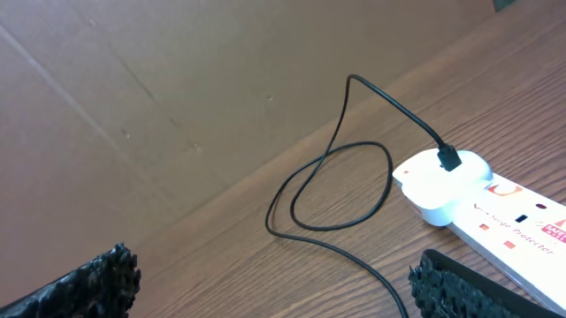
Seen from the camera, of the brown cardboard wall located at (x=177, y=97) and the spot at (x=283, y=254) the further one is the brown cardboard wall located at (x=177, y=97).
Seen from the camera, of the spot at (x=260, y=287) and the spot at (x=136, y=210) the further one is the spot at (x=136, y=210).
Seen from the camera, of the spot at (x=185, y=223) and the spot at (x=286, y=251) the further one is the spot at (x=185, y=223).
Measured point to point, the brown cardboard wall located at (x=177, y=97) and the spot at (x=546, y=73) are 58.1 centimeters apart.
